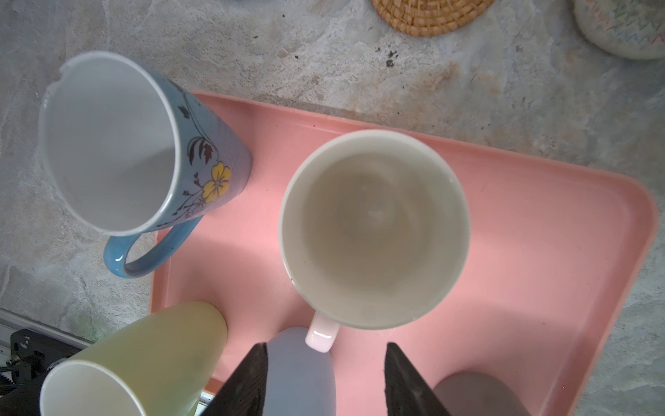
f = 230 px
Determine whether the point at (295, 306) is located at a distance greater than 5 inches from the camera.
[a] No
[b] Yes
[b] Yes
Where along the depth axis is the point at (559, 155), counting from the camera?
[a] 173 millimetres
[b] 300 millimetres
[a] 173 millimetres
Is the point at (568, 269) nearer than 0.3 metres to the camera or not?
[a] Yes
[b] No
[a] Yes
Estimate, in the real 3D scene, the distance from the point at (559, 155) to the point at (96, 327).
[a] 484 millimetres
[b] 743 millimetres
[a] 484 millimetres
